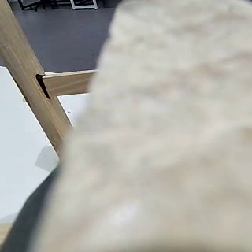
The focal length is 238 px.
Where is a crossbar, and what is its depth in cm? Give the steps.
Pixel: (69, 82)
Edges: (67, 72), (69, 95)
Size in pixels = sqrt((69 - 67)**2 + (95 - 72)**2) = 23 px
Physical size ~ 2.2 cm
Depth = focal length * physical size / size in pixels = 238 * 2.2 / 23 = 22.8 cm
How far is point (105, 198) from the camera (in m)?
0.060
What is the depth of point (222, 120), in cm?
6.5
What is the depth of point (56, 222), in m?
0.064
